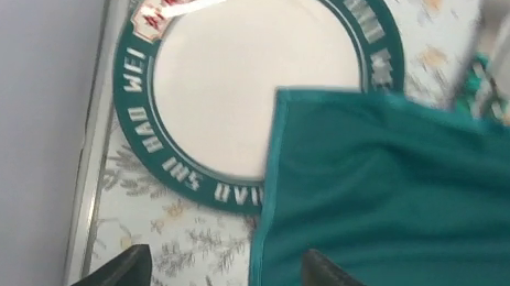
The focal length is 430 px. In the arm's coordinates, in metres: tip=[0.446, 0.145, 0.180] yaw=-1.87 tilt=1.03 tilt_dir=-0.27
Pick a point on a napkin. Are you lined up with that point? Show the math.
Napkin: pixel (453, 212)
Where the gripper would land if it went straight down: (240, 264)
Offset right in the picture ≈ 0.145 m
Offset up in the picture ≈ 0.034 m
Picture right, in the arm's axes = (cos(yaw), sin(yaw)) = (cos(-1.87), sin(-1.87)) = (-0.295, -0.956)
Picture up, in the arm's axes = (-sin(yaw), cos(yaw)) = (0.956, -0.295)
Move = offset right * picture right + offset up * picture up = 0.145 * (-0.295, -0.956) + 0.034 * (0.956, -0.295) = (-0.010, -0.149) m
Target = tip + move = (0.446, 0.145) + (-0.010, -0.149) = (0.436, -0.004) m
Distance to move = sqrt((-0.010)^2 + (-0.149)^2) = 0.149 m
Lined up (within 0.02 m)? 0.149 >= 0.02, so no
